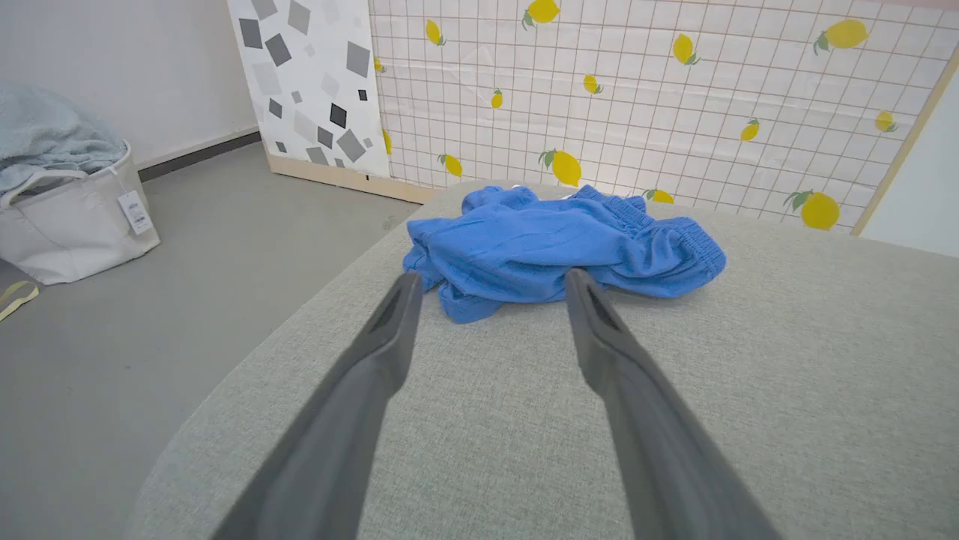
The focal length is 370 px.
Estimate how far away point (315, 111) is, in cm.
121.3
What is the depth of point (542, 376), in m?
0.245
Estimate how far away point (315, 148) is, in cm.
130.5
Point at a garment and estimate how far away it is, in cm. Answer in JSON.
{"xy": [554, 247], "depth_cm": 27.5}
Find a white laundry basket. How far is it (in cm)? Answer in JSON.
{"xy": [68, 210], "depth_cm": 85.3}
